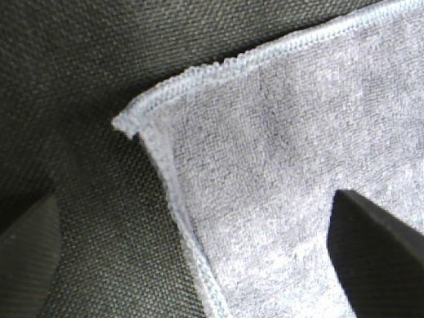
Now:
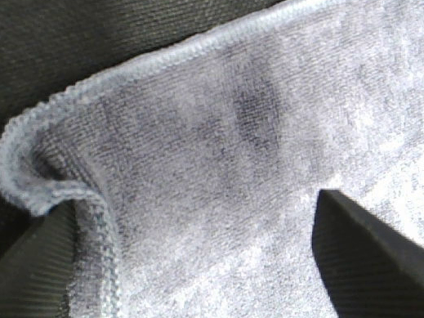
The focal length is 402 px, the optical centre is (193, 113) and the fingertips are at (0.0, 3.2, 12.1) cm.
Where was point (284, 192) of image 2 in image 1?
[393, 166]
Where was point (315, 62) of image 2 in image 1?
out of view
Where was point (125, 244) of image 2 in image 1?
[264, 196]
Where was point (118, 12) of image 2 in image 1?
out of view
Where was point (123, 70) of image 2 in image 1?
[280, 44]
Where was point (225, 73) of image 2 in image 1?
[359, 53]
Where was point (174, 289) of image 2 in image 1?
[296, 244]
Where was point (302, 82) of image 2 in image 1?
[420, 66]
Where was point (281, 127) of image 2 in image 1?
[398, 105]
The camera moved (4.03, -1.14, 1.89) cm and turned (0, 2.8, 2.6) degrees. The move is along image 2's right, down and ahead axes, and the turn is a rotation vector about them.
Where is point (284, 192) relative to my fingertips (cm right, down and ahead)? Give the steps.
Match in image 1: (393, 166)
Lens distortion: small
With the camera's turn undone = (393, 166) rotated by (0, -2.8, -2.6) degrees = (371, 156)
Shift in x = 371 - 284 = 87 px
Pixels from centre = 371 - 193 = 178 px
Depth = (focal length * move right - pixels from centre * move ahead) / shift = (402 * 4.03 - 178 * 1.89) / 87 = (1620.06 - 336.42) / 87 = 1283.64 / 87 = 14.8 cm
Right of the camera = (x - centre x) * depth / focal length = (284 - 193) * 14.8 / 402 = 3.4 cm
Down from the camera = (y - centre y) * depth / focal length = (192 - 113) * 14.8 / 402 = 2.9 cm
From the fingertips = (right, down, depth) - fingertips = (3.4, 2.9, 14.8) - (0.0, 3.2, 12.1) = (3.4, -0.3, 2.7) cm
Between the fingers? no
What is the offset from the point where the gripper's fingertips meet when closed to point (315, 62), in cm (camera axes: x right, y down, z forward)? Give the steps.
Match in image 1: out of view, so can't triangulate
Depth ~ 14.5 cm
Right of the camera = (x - centre x) * depth / focal length = (315 - 193) * 14.5 / 402 = 4.4 cm
Down from the camera = (y - centre y) * depth / focal length = (62 - 113) * 14.5 / 402 = -1.8 cm
From the fingertips = (right, down, depth) - fingertips = (4.4, -1.8, 14.5) - (0.0, 3.2, 12.1) = (4.4, -5.0, 2.4) cm
Between the fingers? no
